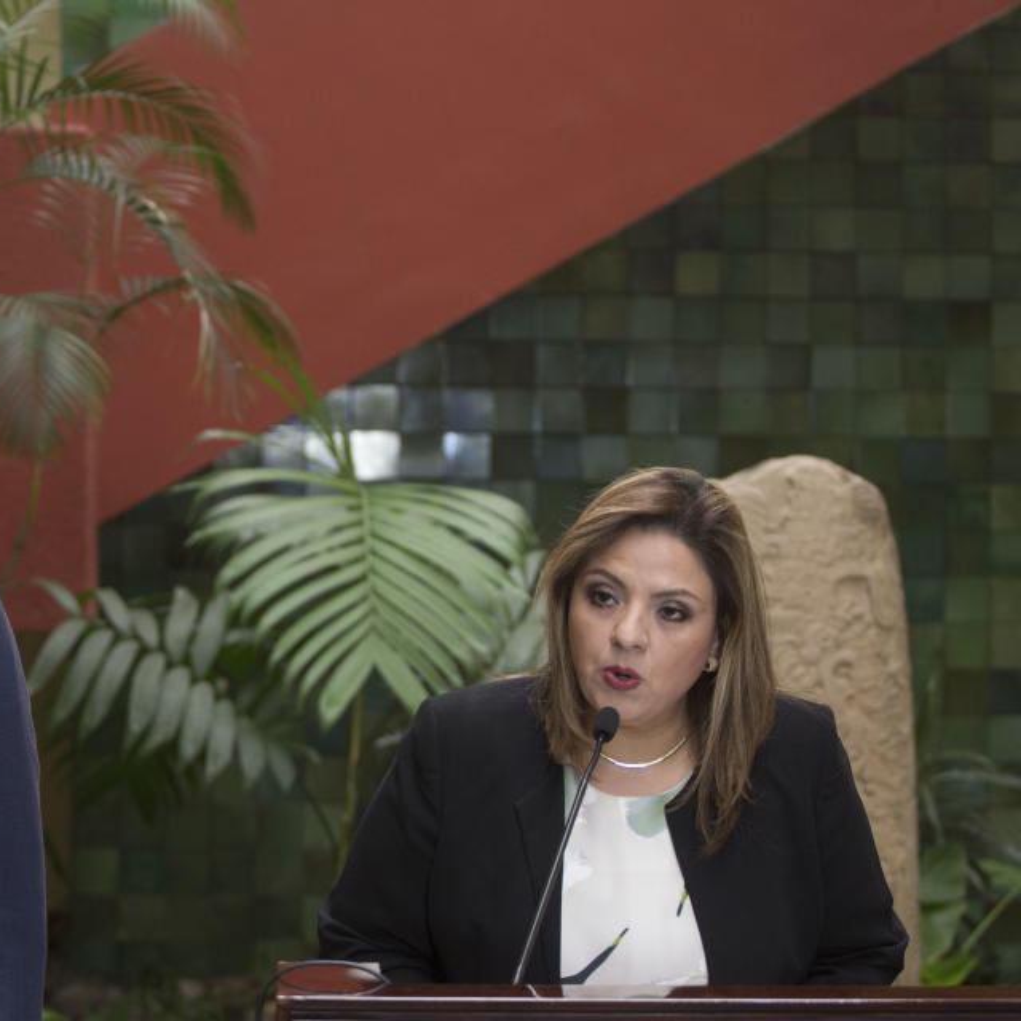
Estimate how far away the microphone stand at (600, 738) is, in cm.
625.8
